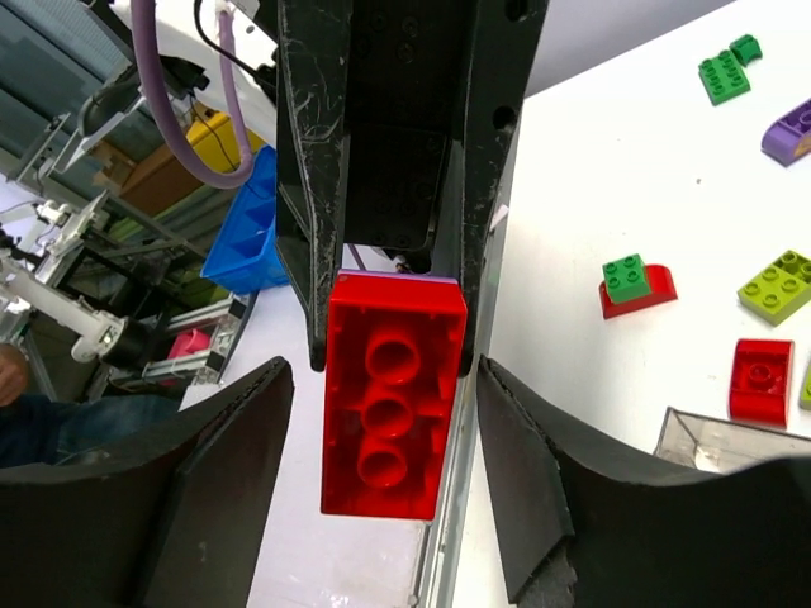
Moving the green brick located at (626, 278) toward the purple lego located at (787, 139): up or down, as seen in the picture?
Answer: up
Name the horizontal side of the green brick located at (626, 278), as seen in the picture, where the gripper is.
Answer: left
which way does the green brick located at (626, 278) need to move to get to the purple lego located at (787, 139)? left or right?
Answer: right
